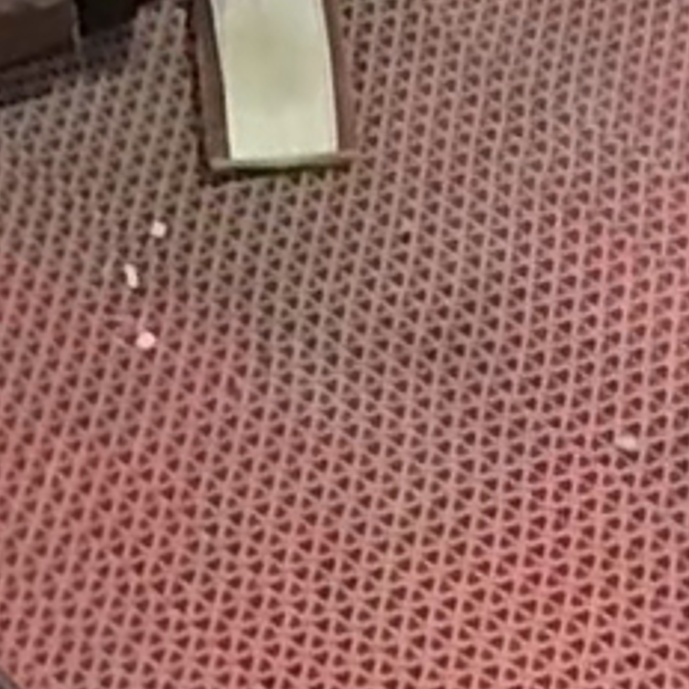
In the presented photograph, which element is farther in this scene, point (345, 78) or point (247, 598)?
point (345, 78)

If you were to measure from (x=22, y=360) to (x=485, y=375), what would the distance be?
0.367ft

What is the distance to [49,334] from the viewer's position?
422 mm

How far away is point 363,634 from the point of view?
38.6 cm

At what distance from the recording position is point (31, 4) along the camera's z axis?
1.393 feet

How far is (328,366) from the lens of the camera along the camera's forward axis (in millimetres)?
417

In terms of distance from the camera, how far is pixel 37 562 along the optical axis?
39.5cm

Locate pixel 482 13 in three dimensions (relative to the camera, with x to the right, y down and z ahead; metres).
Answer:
(0.038, -0.090, 0.467)

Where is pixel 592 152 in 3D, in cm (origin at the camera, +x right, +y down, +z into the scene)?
(6.4, -5.0, 44.8)

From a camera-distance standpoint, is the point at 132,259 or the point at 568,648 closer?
the point at 568,648

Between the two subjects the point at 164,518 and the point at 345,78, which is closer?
the point at 164,518

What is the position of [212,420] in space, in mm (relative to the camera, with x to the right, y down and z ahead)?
(-31, 18, 410)

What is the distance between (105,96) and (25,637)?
0.484 ft

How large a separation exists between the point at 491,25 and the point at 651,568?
15.7 centimetres

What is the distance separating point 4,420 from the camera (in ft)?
1.35

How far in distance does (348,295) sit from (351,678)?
96mm

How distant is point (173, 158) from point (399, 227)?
0.203ft

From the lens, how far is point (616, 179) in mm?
444

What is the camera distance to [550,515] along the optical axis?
400mm

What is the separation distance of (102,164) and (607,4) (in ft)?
0.47

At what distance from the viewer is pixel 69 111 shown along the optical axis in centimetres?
45.2
